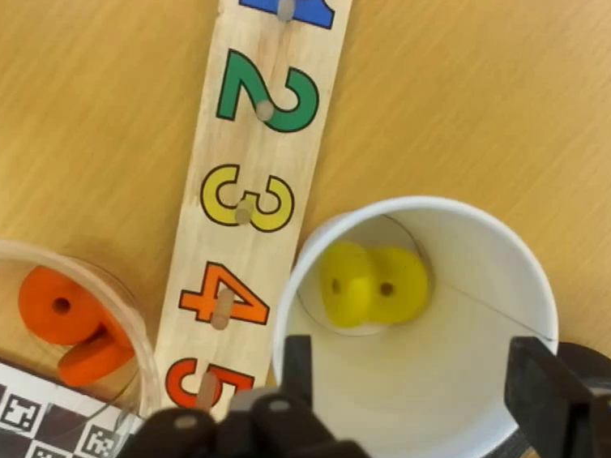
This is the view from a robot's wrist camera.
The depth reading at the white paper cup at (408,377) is 9.5 inches.
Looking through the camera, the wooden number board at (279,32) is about 9.7 inches away.
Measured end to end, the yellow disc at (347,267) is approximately 1.5 inches.
